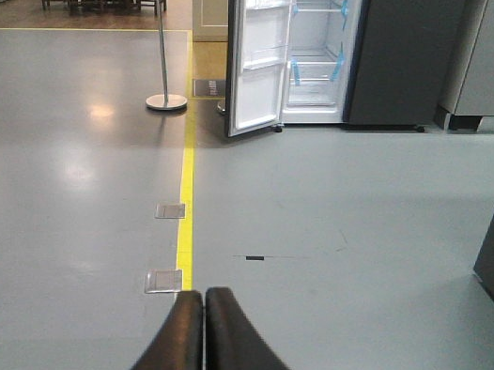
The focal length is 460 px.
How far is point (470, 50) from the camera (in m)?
2.41
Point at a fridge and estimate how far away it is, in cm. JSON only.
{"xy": [356, 61], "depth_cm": 245.9}
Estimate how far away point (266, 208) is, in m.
1.88
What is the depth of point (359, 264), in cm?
157.1
